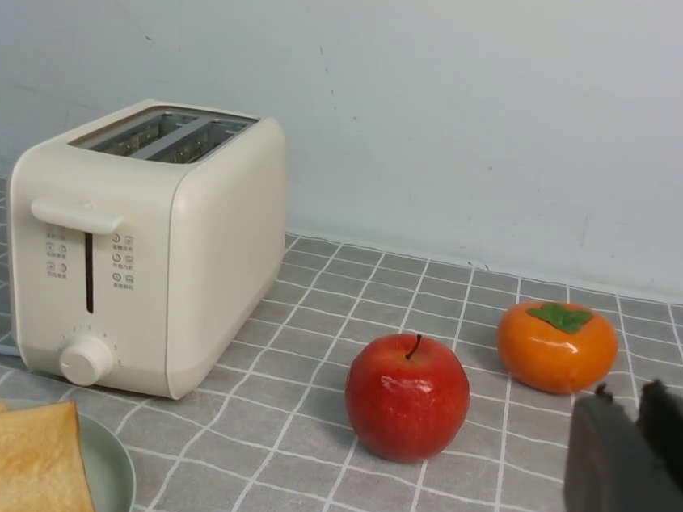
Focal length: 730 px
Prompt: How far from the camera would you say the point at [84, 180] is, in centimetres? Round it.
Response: 45 centimetres

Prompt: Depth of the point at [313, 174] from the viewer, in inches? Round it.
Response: 33 inches

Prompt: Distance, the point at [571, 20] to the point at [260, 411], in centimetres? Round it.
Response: 47 centimetres

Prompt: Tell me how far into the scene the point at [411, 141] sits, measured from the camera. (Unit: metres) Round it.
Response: 0.79 metres

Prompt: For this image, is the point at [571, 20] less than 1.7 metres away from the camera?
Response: Yes

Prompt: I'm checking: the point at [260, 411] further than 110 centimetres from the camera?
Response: No

